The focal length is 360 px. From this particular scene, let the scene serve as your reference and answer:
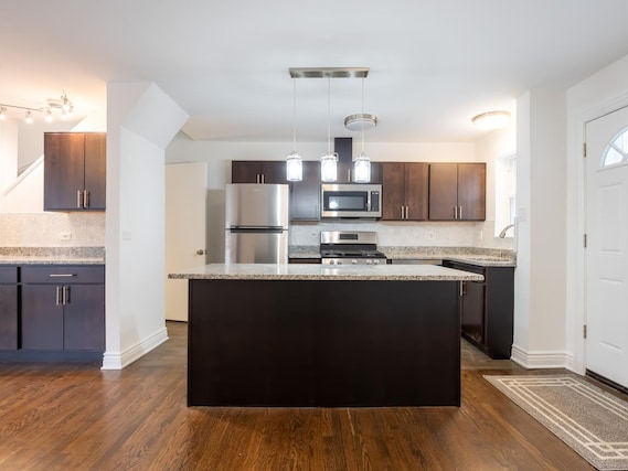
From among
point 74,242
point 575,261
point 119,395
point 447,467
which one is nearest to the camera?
point 447,467

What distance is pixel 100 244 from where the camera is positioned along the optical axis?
3.75 m

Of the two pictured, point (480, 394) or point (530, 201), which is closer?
point (480, 394)

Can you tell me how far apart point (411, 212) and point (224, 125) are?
250 centimetres

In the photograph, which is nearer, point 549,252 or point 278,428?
point 278,428

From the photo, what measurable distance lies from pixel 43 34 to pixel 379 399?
3.19m

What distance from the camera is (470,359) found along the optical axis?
11.0 ft

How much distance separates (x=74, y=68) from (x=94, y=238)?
1.66 m

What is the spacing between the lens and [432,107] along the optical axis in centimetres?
358

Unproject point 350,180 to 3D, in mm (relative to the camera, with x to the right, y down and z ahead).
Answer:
(459, -695, 4567)

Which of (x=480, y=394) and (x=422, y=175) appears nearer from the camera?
(x=480, y=394)

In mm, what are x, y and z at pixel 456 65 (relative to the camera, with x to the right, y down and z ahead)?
(1060, -1265, 2693)

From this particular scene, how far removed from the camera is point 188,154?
4.88 metres

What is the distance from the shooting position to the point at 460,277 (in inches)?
87.5

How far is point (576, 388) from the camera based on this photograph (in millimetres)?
2651

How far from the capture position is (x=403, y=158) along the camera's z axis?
4944 mm

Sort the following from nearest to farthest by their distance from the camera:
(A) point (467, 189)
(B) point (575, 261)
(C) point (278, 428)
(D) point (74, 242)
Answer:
1. (C) point (278, 428)
2. (B) point (575, 261)
3. (D) point (74, 242)
4. (A) point (467, 189)

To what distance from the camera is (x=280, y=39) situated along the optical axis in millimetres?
2355

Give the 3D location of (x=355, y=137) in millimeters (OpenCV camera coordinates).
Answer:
(544, -1272, 4695)

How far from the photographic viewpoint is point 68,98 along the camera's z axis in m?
3.38

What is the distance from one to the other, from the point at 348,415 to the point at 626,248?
2293 millimetres

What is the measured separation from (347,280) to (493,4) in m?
1.77

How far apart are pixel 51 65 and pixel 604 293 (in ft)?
14.9
